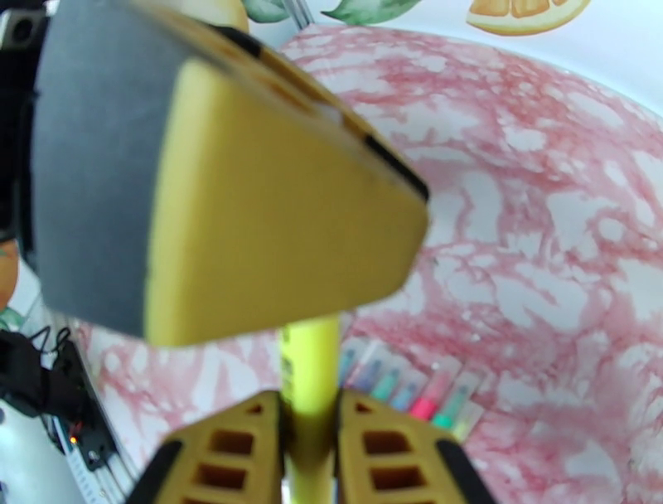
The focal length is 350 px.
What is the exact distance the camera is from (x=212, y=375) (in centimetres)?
29.4

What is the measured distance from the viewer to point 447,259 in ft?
0.889

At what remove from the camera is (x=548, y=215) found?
0.822ft

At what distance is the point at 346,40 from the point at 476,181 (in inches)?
14.85

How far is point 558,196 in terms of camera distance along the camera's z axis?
0.834 feet

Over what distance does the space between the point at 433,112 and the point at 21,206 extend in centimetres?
39.8

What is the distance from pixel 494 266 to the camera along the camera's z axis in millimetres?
251

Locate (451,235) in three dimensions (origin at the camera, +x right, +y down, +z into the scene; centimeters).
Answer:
(11.9, -0.3, 28.0)

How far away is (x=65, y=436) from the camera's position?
31.1cm

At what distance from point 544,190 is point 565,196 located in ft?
0.077

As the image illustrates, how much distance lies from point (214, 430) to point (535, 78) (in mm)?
477

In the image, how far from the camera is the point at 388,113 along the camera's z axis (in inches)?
15.21

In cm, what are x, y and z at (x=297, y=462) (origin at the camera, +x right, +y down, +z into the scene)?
(-0.4, 6.1, 8.0)

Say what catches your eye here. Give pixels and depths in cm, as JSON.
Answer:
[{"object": "yellow pen", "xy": [311, 364], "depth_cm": 7.5}]

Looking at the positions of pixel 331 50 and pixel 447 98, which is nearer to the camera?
pixel 447 98

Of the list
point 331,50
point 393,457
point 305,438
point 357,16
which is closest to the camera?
point 393,457

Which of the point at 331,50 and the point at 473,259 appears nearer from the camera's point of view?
the point at 473,259

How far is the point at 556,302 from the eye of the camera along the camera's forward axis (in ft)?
0.702
